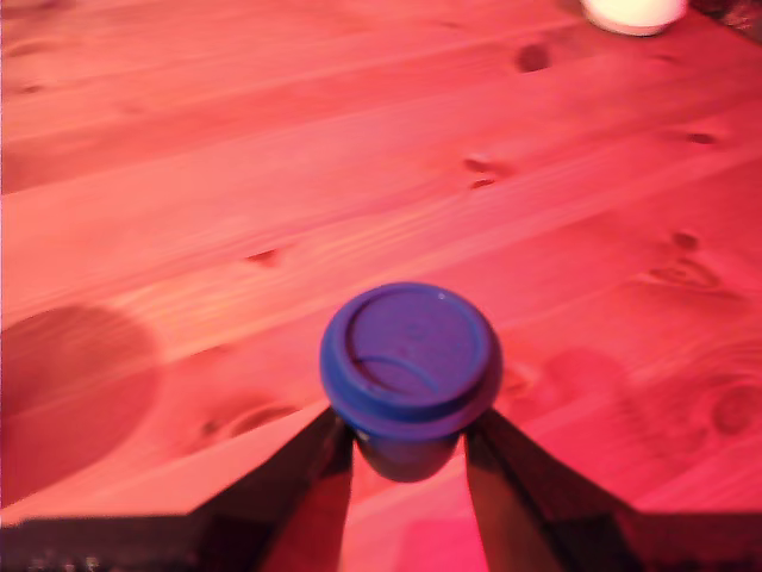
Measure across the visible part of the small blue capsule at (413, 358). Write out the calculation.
True span ≈ 3.3 cm
Edges: (349, 423), (470, 302)
Apparent span = √((470 − 349)² + (423 − 302)²) = 171 px
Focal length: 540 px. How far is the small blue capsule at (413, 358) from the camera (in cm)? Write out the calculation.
Depth = focal length × true span ÷ apparent span = 540 × 3.3 ÷ 171 = 10.4 cm
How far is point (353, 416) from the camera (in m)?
0.096
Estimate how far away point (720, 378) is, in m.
0.262
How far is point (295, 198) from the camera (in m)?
0.314
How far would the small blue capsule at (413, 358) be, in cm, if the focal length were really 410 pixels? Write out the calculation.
Depth = focal length × true span ÷ apparent span = 410 × 3.3 ÷ 171 = 7.9 cm
